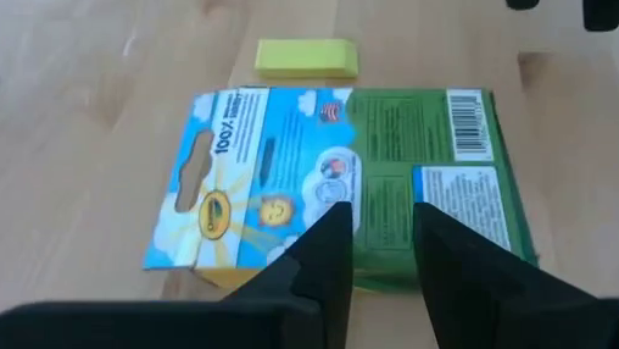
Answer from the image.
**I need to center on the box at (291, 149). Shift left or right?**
left

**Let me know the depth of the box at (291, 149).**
135 mm

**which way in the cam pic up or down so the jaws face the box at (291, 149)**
up

